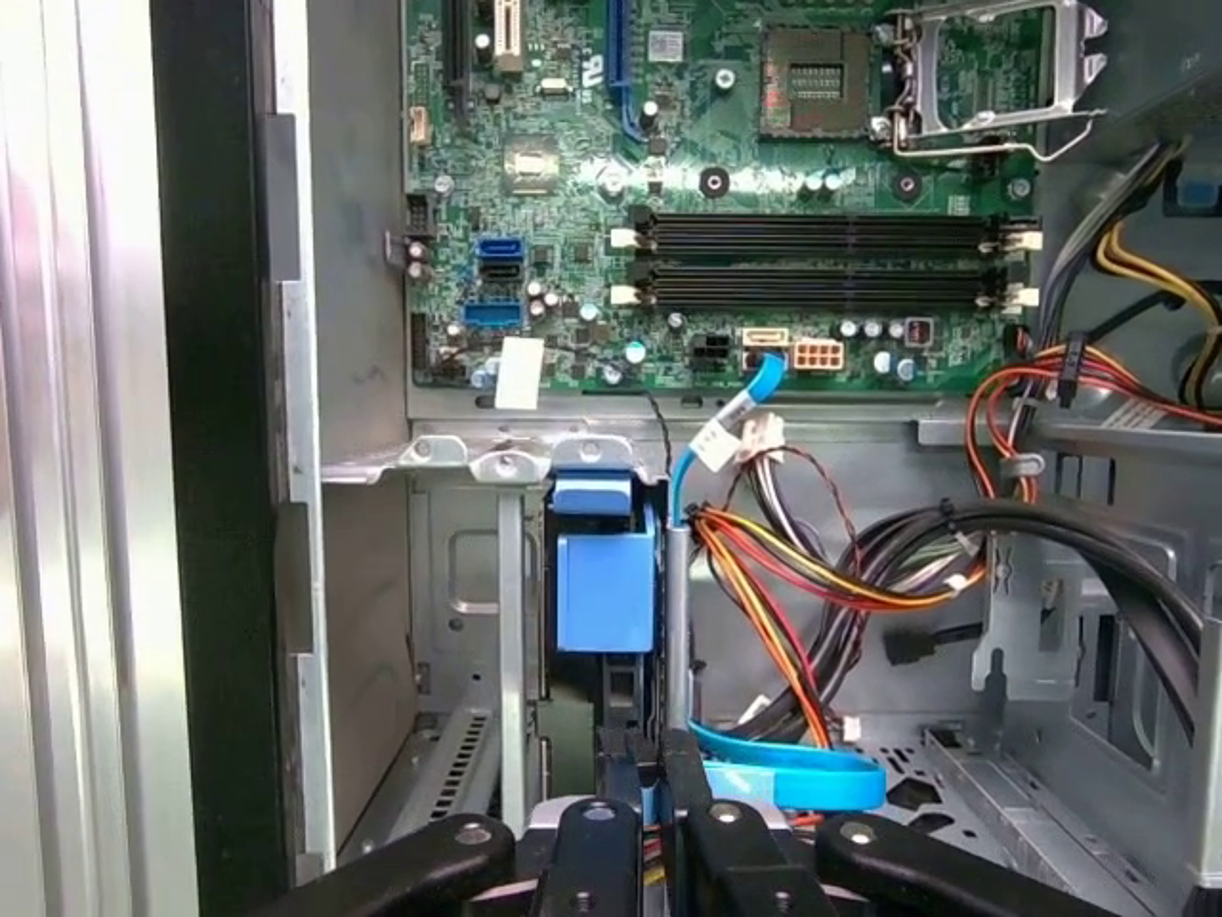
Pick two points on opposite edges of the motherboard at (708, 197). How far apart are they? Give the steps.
Actual span ≈ 24.1 cm
Opposite edges: (407, 197), (1032, 197)
Span in pixels = 1032 - 407 = 625 px
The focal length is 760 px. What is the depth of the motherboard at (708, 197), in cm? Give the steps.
Distance = focal length × actual span / span in pixels = 760 × 24.1 / 625 = 29.3 cm
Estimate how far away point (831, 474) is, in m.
0.314
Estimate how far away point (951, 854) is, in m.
0.100
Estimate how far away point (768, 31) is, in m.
0.286
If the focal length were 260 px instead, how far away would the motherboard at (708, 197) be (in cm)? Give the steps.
Distance = focal length × actual span / span in pixels = 260 × 24.1 / 625 = 10.0 cm
